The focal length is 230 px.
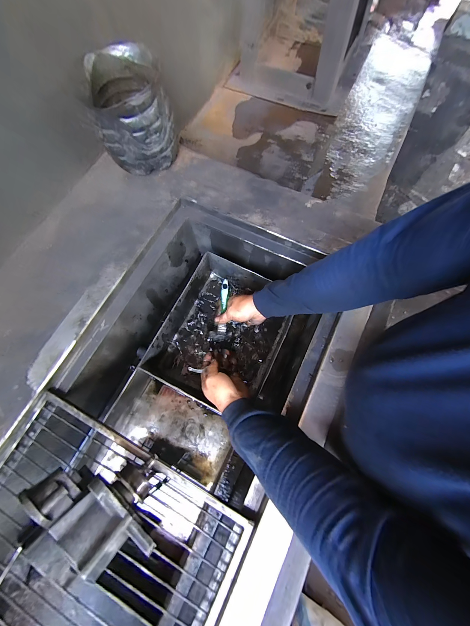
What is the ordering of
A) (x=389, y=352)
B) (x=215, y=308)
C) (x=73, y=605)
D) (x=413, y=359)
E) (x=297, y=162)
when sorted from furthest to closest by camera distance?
(x=297, y=162) > (x=215, y=308) > (x=73, y=605) > (x=389, y=352) > (x=413, y=359)

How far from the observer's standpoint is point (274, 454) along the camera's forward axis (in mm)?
321

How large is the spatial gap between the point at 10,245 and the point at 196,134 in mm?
641

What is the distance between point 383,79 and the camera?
2.737ft

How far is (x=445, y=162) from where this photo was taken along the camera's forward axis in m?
1.030

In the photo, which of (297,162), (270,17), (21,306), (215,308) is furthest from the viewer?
(270,17)

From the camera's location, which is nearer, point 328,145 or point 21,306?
point 21,306

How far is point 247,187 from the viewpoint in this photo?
1.773 feet

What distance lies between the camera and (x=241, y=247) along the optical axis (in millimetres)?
577

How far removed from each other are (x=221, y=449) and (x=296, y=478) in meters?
0.311

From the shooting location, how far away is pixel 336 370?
16.14 inches

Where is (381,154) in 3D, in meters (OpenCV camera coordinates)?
(0.473, -0.512, 0.730)

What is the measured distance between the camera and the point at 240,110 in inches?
31.53

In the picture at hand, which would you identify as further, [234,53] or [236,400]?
[234,53]

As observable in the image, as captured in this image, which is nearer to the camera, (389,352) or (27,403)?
(389,352)

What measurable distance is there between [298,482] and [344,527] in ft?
0.196

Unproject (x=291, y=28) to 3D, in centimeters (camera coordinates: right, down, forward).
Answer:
(22.1, -111.9, 89.1)

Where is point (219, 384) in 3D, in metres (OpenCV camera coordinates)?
(-0.030, 0.137, 0.436)

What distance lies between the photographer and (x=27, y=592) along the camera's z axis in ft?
1.141

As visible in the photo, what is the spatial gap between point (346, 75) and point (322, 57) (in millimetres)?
137

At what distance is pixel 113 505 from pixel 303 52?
1454 mm

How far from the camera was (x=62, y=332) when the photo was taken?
0.444 meters

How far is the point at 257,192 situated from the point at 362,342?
0.404 meters
